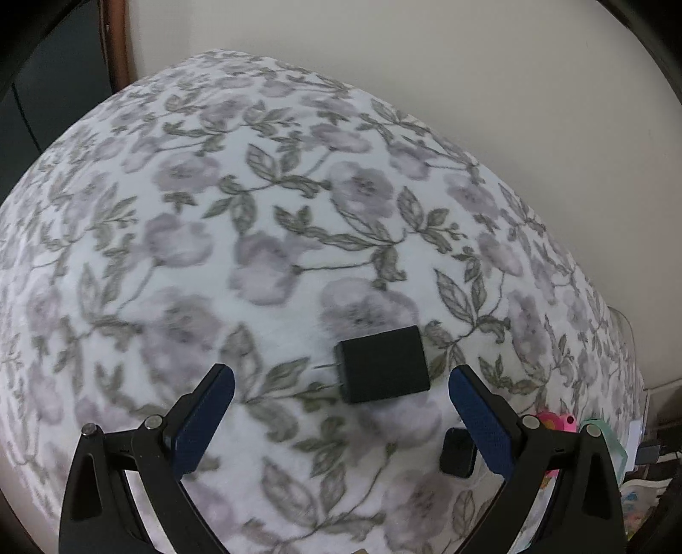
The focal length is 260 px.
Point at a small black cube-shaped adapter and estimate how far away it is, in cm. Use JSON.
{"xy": [382, 366], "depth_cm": 14.5}
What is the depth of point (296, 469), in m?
0.135
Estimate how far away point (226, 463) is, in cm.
12.6
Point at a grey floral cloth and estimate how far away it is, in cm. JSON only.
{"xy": [247, 212], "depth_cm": 19.3}
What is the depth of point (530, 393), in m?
0.187
